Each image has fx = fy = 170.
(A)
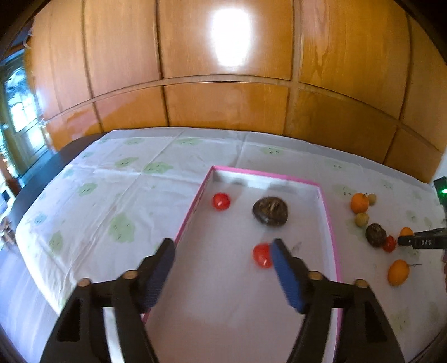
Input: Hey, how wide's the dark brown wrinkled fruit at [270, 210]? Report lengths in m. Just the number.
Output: 0.05
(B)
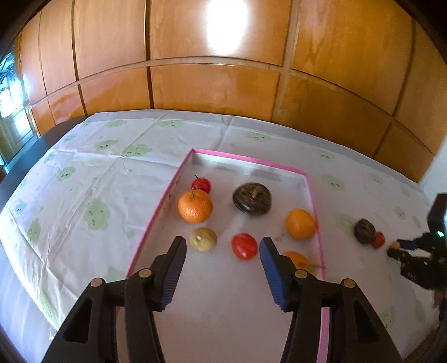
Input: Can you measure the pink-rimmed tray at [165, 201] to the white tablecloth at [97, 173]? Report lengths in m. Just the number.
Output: 0.18
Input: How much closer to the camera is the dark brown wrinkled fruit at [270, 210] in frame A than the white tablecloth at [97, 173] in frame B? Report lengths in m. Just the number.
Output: 0.04
